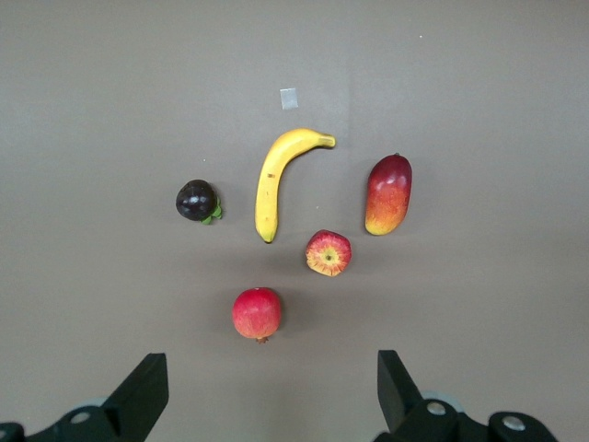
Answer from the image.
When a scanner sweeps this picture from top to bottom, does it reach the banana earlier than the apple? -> Yes
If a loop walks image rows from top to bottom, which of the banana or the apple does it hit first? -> The banana
